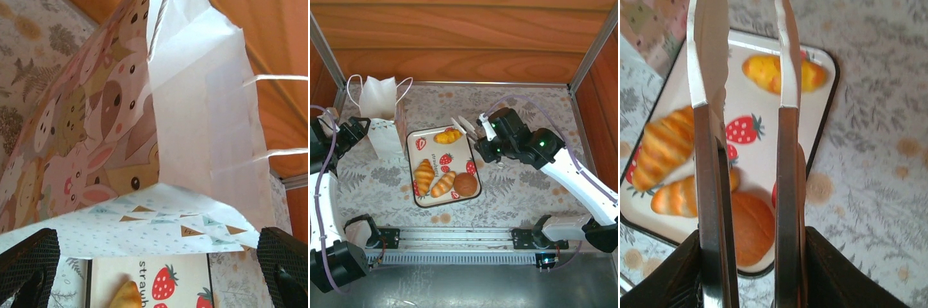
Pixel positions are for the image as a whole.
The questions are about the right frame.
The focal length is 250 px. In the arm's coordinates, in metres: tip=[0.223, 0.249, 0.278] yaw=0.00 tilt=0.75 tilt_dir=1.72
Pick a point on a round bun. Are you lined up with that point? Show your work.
Round bun: pixel (754, 225)
Spot straight below the gripper: (778, 229)
Gap right in the picture ~ -0.027 m
Gap up in the picture ~ 0.007 m
Picture right, in the arm's axes = (cos(yaw), sin(yaw)) = (cos(0.00), sin(0.00)) = (1.000, 0.000)
Picture up, in the arm's axes = (-sin(yaw), cos(yaw)) = (0.000, 1.000)
Move = gap right * picture right + gap up * picture up = -0.027 * (1.000, 0.000) + 0.007 * (0.000, 1.000) = (-0.027, 0.007) m
Goal = tip + move = (0.223, 0.249) + (-0.027, 0.007) = (0.196, 0.256) m
Distance to move = sqrt((-0.027)**2 + 0.007**2) = 0.028 m
Lined up (within 0.02 m)? 0.028 >= 0.02, so no
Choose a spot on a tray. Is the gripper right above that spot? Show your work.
Tray: pixel (754, 102)
Spot straight below the gripper: (778, 229)
Gap right in the picture ~ -0.030 m
Gap up in the picture ~ 0.193 m
Picture right, in the arm's axes = (cos(yaw), sin(yaw)) = (cos(0.00), sin(0.00)) = (1.000, 0.000)
Picture up, in the arm's axes = (-sin(yaw), cos(yaw)) = (0.000, 1.000)
Move = gap right * picture right + gap up * picture up = -0.030 * (1.000, 0.000) + 0.193 * (0.000, 1.000) = (-0.030, 0.193) m
Goal = tip + move = (0.223, 0.249) + (-0.030, 0.193) = (0.193, 0.442) m
Distance to move = sqrt((-0.030)**2 + 0.193**2) = 0.195 m
Lined up (within 0.02 m)? 0.195 >= 0.02, so no
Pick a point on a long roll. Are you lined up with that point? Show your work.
Long roll: pixel (674, 196)
Spot straight below the gripper: (778, 229)
Gap right in the picture ~ -0.140 m
Gap up in the picture ~ 0.045 m
Picture right, in the arm's axes = (cos(yaw), sin(yaw)) = (cos(0.00), sin(0.00)) = (1.000, 0.000)
Picture up, in the arm's axes = (-sin(yaw), cos(yaw)) = (0.000, 1.000)
Move = gap right * picture right + gap up * picture up = -0.140 * (1.000, 0.000) + 0.045 * (0.000, 1.000) = (-0.140, 0.045) m
Goal = tip + move = (0.223, 0.249) + (-0.140, 0.045) = (0.083, 0.294) m
Distance to move = sqrt((-0.140)**2 + 0.045**2) = 0.147 m
Lined up (within 0.02 m)? 0.147 >= 0.02, so no
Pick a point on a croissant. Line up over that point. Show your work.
Croissant: pixel (663, 150)
Spot straight below the gripper: (778, 229)
Gap right in the picture ~ -0.154 m
Gap up in the picture ~ 0.109 m
Picture right, in the arm's axes = (cos(yaw), sin(yaw)) = (cos(0.00), sin(0.00)) = (1.000, 0.000)
Picture up, in the arm's axes = (-sin(yaw), cos(yaw)) = (0.000, 1.000)
Move = gap right * picture right + gap up * picture up = -0.154 * (1.000, 0.000) + 0.109 * (0.000, 1.000) = (-0.154, 0.109) m
Goal = tip + move = (0.223, 0.249) + (-0.154, 0.109) = (0.069, 0.358) m
Distance to move = sqrt((-0.154)**2 + 0.109**2) = 0.189 m
Lined up already (within 0.02 m)? 0.189 >= 0.02, so no
